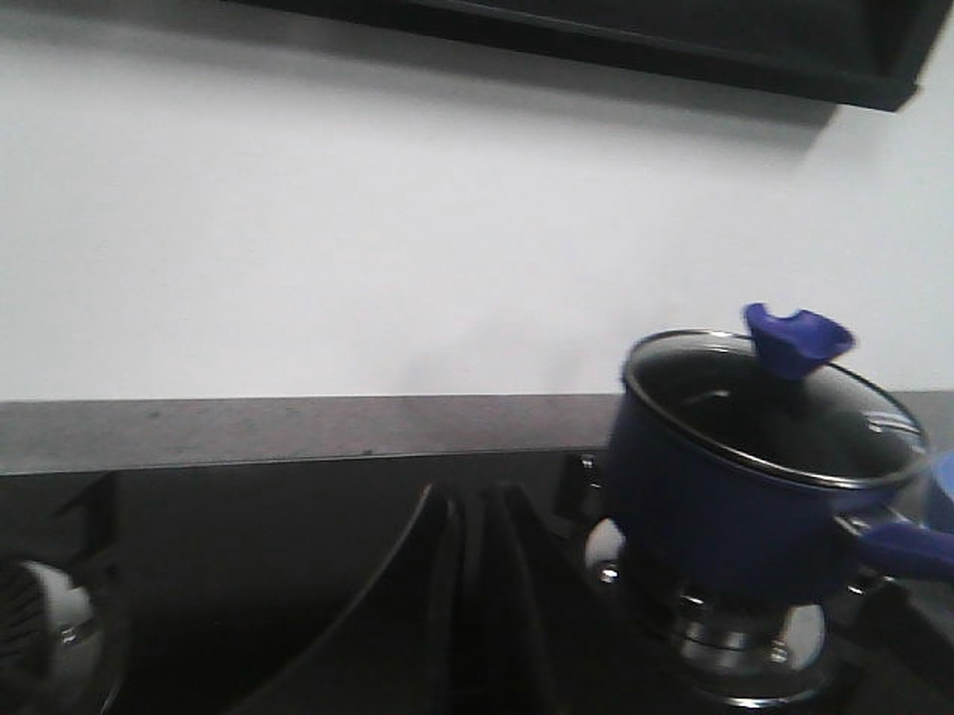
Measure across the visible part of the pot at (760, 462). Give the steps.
Real size ≈ 15.8 cm
Edges: (745, 309), (793, 604)
Size in the image = √((793 - 745)² + (604 - 309)²) = 299 px
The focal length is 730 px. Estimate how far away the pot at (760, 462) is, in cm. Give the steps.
Depth = focal length × real size / size in the image = 730 × 15.8 / 299 = 38.6 cm
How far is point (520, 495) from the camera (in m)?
0.10
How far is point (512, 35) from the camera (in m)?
0.49
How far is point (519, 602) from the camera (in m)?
0.08
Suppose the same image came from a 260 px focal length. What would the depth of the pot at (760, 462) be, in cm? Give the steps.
Depth = focal length × real size / size in the image = 260 × 15.8 / 299 = 13.7 cm
